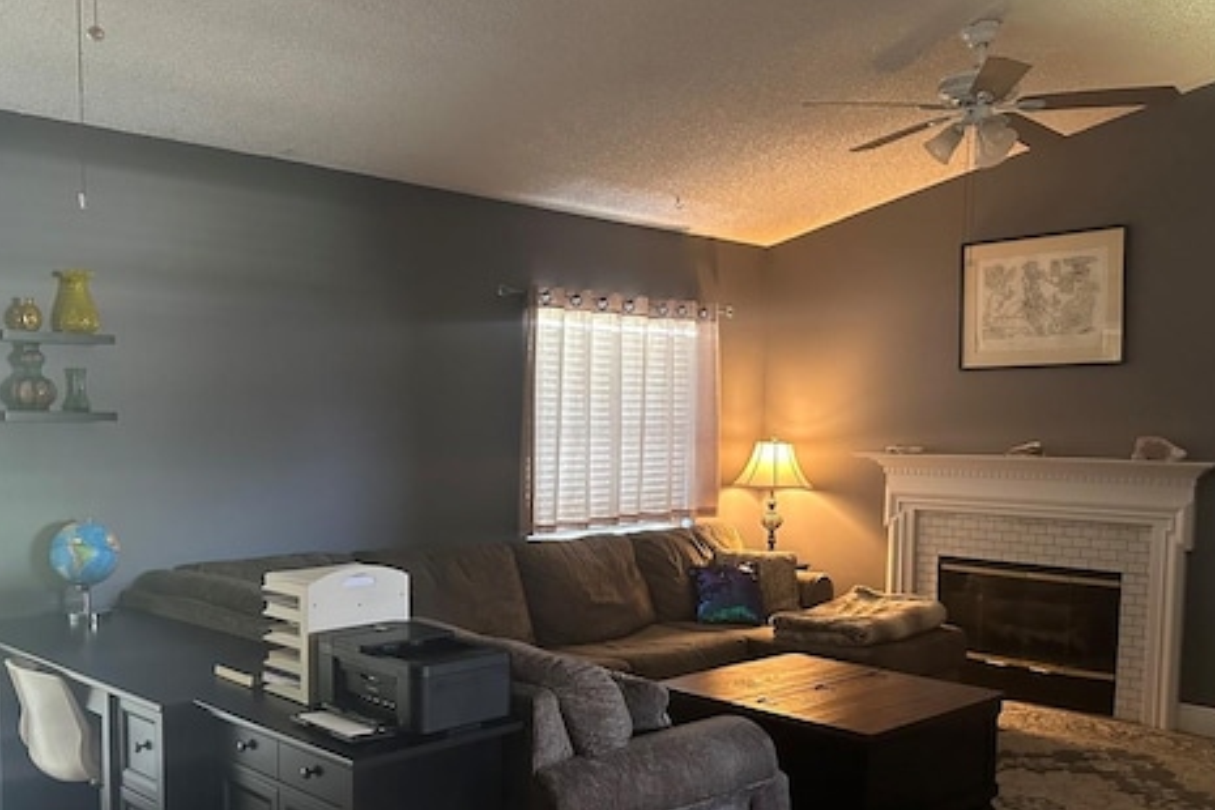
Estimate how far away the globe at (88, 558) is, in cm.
411.3
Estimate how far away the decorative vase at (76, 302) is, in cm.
401.2
